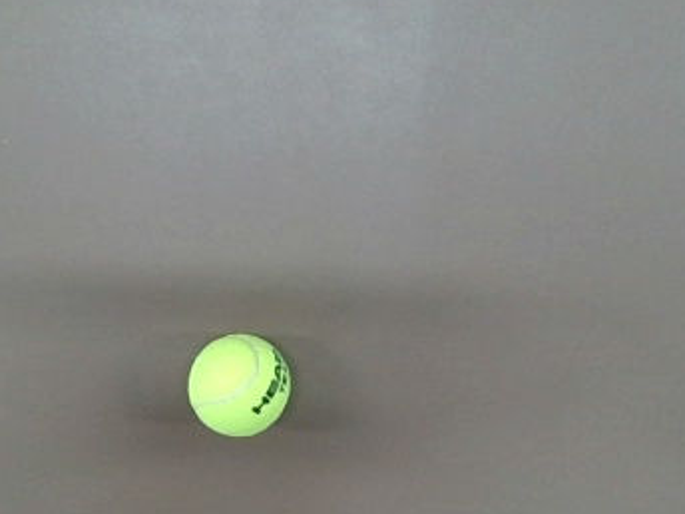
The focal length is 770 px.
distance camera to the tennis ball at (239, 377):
0.467 metres
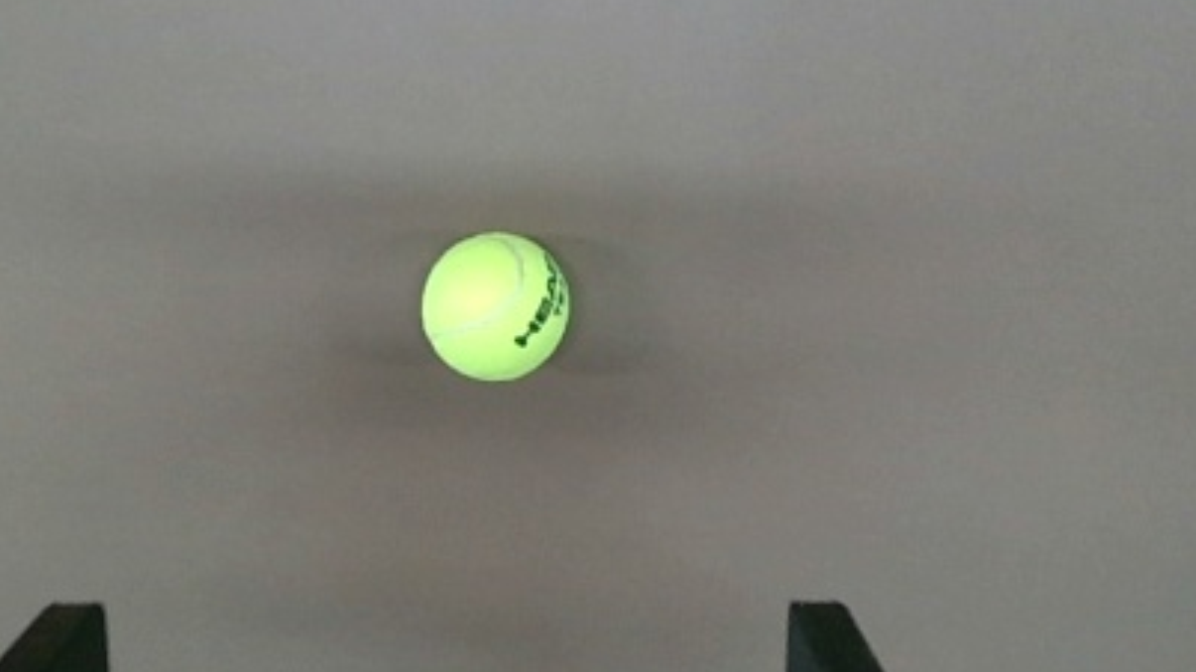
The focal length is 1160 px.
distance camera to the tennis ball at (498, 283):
0.486 metres
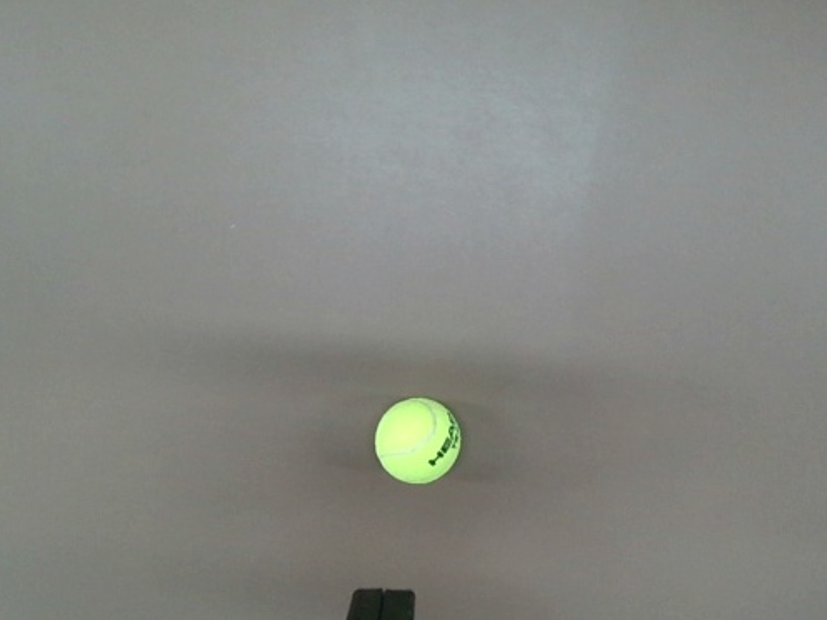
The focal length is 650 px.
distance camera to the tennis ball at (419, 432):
0.464 metres
